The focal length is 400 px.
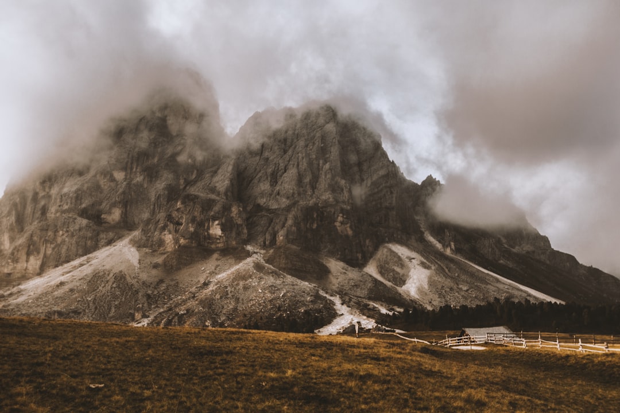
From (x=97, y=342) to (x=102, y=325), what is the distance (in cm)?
1109

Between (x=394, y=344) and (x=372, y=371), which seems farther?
(x=394, y=344)

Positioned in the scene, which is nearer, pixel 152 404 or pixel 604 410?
pixel 152 404

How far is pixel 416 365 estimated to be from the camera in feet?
106

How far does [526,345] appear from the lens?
51438 mm

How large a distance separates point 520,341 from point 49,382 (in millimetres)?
55280

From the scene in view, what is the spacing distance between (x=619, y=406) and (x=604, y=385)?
20.8ft

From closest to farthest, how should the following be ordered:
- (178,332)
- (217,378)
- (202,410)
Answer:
1. (202,410)
2. (217,378)
3. (178,332)

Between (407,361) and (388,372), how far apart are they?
6.20m

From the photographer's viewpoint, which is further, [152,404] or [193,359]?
[193,359]

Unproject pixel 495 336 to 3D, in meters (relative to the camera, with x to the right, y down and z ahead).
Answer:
(31.92, 22.45, 68.06)

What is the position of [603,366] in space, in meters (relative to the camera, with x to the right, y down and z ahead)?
(25.95, 14.21, 35.06)

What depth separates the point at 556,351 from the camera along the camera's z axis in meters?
41.1

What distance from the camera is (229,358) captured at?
2977cm

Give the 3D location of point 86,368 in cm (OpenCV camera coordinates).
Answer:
(-1400, 1016, 2480)

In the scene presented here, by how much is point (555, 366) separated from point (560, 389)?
9721mm

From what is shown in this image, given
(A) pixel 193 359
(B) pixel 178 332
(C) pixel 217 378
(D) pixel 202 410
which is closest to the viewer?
(D) pixel 202 410

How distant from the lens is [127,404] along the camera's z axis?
19859mm

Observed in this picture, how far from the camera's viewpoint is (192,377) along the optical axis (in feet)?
80.5

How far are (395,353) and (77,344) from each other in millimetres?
27603

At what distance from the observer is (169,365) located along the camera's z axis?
26.9m

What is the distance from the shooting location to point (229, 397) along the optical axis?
21500 mm

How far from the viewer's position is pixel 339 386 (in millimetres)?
24609
